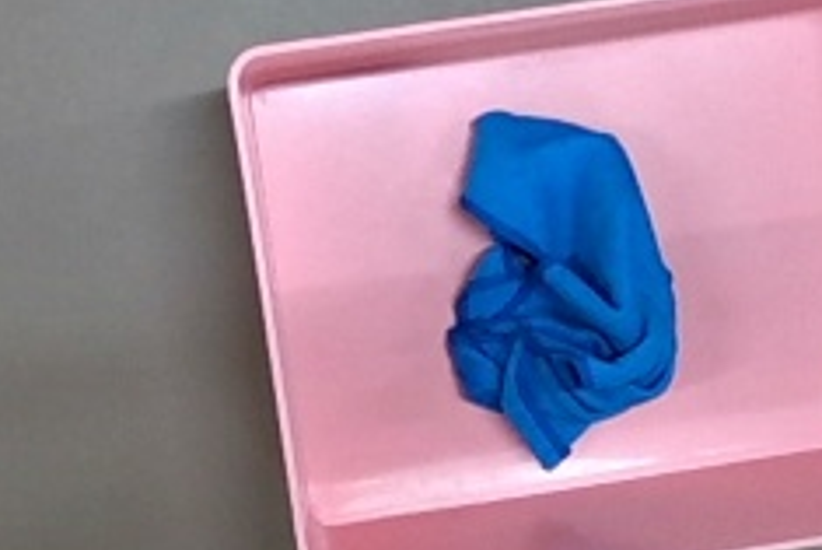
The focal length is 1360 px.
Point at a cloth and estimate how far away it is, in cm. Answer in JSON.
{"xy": [561, 289], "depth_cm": 60.6}
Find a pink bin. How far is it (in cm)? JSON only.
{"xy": [309, 352], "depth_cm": 65.1}
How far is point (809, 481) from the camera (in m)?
0.632
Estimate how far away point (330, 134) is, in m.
0.640
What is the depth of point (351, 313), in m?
0.649
